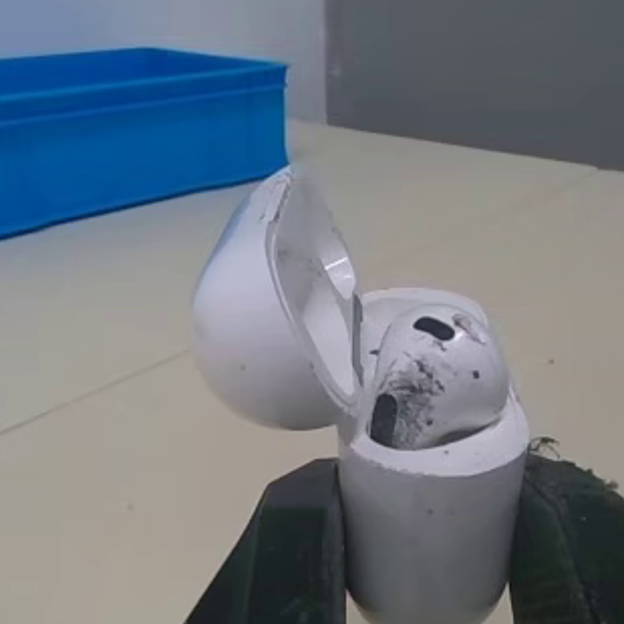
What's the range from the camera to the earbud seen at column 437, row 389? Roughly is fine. About 8 cm
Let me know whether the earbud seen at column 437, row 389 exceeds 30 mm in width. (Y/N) N
